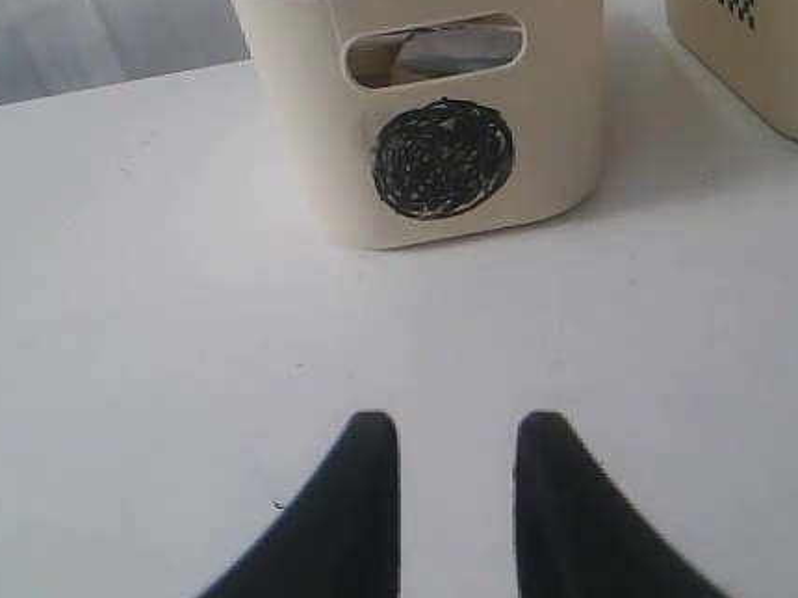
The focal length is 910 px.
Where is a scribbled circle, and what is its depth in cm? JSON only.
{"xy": [444, 153], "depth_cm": 45.6}
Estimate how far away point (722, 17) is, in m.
0.562
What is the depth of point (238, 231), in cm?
53.2
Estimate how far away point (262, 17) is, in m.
0.423
